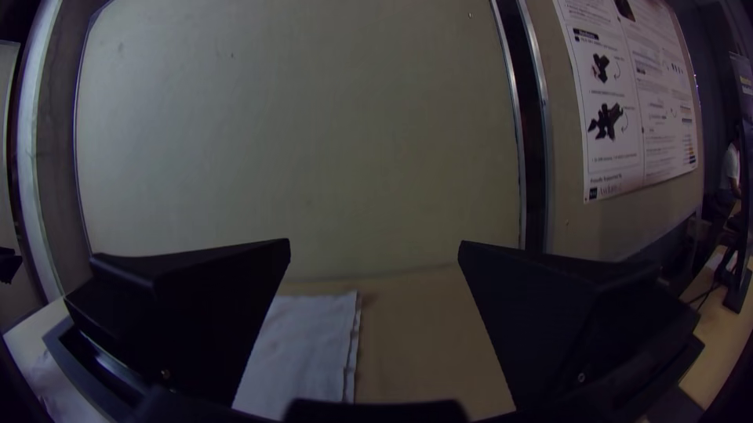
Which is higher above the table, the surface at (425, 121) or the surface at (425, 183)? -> surface at (425, 121)
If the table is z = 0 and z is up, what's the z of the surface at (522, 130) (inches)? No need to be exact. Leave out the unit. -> 12
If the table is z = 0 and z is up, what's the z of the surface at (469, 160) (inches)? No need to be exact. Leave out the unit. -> 9
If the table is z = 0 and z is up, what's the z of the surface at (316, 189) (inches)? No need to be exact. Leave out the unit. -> 8
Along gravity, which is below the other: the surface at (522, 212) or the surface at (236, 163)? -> surface at (522, 212)
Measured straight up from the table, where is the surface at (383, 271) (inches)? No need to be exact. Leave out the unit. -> 0
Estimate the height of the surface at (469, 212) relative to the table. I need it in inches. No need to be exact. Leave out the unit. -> 5
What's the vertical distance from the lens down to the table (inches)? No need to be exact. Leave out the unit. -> 11
